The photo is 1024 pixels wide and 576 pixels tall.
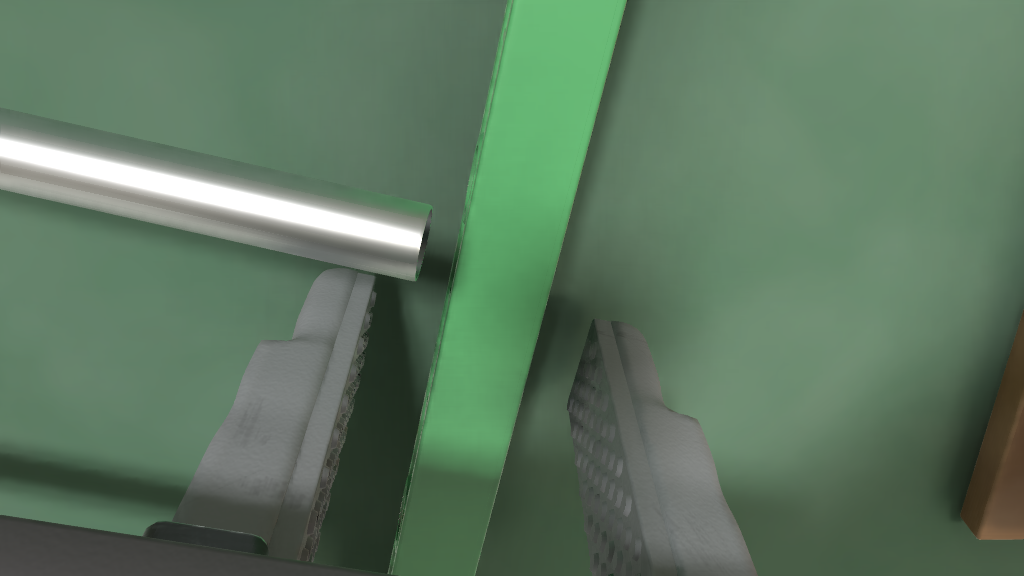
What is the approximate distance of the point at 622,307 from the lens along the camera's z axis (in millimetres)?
184

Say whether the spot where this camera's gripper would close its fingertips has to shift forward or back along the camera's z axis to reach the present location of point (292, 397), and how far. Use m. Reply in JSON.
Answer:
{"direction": "back", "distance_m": 0.048}

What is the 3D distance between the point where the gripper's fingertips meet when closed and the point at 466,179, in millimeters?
32

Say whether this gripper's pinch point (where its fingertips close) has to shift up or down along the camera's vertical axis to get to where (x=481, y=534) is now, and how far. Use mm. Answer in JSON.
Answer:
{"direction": "down", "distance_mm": 37}

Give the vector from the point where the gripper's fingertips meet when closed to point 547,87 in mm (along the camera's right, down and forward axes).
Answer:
(12, -40, -36)

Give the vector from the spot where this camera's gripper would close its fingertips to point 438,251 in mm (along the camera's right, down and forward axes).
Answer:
(-8, -18, 13)

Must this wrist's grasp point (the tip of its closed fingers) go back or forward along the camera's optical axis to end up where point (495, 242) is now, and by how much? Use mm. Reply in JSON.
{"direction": "back", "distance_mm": 26}

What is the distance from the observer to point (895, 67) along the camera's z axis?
0.164m

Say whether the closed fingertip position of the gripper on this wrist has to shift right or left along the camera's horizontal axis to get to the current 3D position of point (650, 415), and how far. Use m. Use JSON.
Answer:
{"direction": "right", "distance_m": 0.028}

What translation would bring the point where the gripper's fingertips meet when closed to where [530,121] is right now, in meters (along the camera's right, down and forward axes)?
(0.010, -0.035, -0.034)

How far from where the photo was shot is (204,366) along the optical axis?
0.187 meters

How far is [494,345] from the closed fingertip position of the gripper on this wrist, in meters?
0.018

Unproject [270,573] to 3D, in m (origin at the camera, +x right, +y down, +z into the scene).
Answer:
(-0.020, 0.024, 0.073)

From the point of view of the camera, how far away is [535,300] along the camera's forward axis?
0.469ft

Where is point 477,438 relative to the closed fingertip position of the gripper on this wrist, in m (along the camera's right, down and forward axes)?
(0.001, 0.017, -0.010)

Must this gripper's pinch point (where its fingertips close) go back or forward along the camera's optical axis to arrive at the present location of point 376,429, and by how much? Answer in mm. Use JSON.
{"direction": "forward", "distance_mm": 31}

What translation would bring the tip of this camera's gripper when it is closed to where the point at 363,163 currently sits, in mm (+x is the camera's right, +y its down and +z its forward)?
(-22, -35, 5)

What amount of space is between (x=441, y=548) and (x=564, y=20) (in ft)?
0.327

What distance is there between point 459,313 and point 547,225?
0.021m
